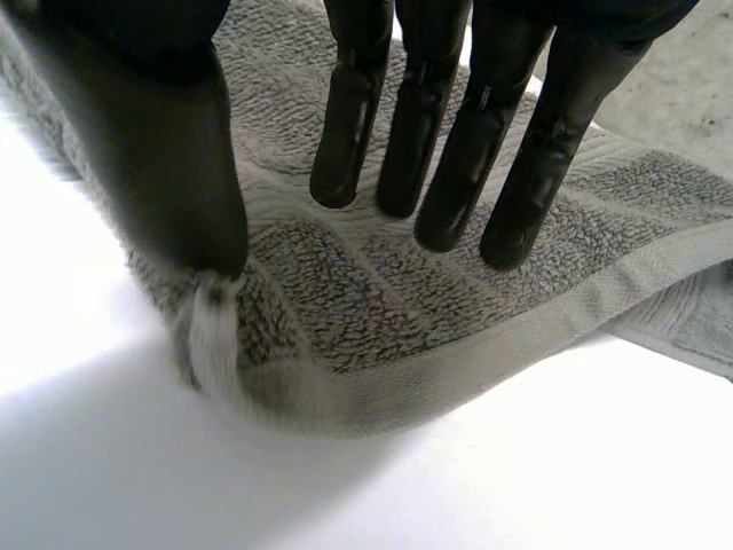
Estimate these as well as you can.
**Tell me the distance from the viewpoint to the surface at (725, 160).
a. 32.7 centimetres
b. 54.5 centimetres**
b

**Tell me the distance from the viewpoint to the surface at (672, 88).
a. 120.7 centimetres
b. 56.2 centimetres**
b

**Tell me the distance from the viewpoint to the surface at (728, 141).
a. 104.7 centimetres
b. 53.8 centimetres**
b

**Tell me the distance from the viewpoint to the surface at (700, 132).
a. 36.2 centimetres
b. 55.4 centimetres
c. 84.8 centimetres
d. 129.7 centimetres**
b

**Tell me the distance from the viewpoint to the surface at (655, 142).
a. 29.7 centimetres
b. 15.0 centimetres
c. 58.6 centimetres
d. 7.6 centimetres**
c

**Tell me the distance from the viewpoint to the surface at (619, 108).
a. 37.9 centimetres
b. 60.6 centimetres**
b

